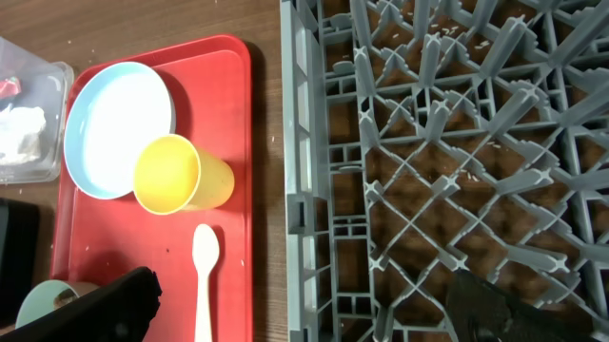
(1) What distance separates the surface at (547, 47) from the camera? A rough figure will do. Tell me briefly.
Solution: From the lens, the surface at (547, 47) is about 265 mm away.
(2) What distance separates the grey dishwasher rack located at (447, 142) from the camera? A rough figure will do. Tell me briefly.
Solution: From the lens, the grey dishwasher rack located at (447, 142) is about 286 mm away.
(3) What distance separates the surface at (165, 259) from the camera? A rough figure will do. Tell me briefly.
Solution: From the lens, the surface at (165, 259) is about 369 mm away.
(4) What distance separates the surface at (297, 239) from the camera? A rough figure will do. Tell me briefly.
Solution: From the lens, the surface at (297, 239) is about 221 mm away.
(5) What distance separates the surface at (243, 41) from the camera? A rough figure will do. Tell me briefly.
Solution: From the lens, the surface at (243, 41) is about 383 mm away.
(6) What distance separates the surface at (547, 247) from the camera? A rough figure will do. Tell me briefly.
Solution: From the lens, the surface at (547, 247) is about 250 mm away.
